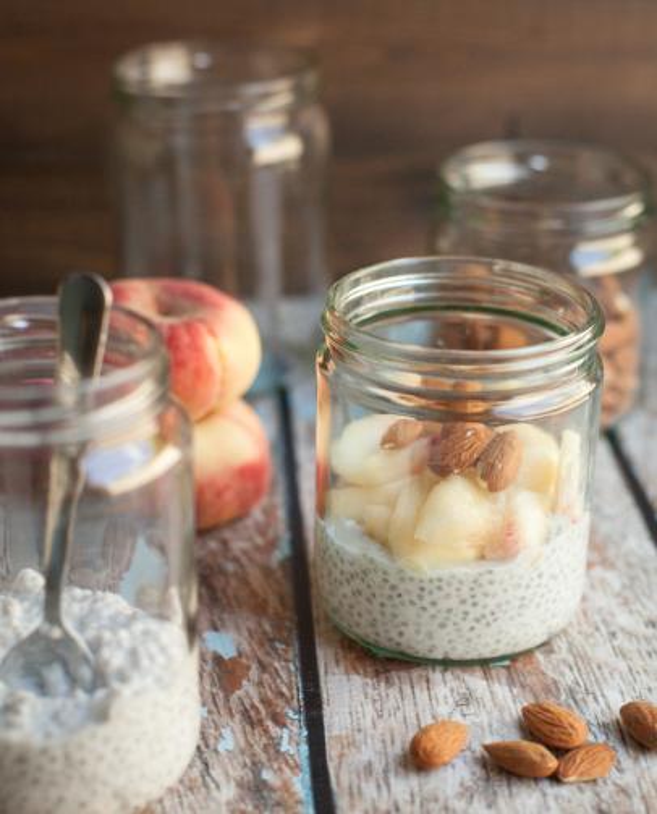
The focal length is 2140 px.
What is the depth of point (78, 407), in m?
0.54
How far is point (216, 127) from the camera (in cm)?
79.8
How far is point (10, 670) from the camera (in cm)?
57.1
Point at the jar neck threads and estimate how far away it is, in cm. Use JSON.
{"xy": [453, 326], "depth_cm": 68.0}
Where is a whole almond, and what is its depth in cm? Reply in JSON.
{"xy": [523, 758], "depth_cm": 58.4}
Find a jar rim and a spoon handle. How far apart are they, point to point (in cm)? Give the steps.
Jar rim: at (439, 272), depth ≈ 66.3 cm
Spoon handle: at (70, 377), depth ≈ 57.1 cm
Difference across the image ≈ 10.8 cm
Depth difference = 66.3 - 57.1 = 9.2 cm
Straight-line distance = √(difference across the image² + depth difference²) = √(10.8² + 9.2²) = 14.2 cm
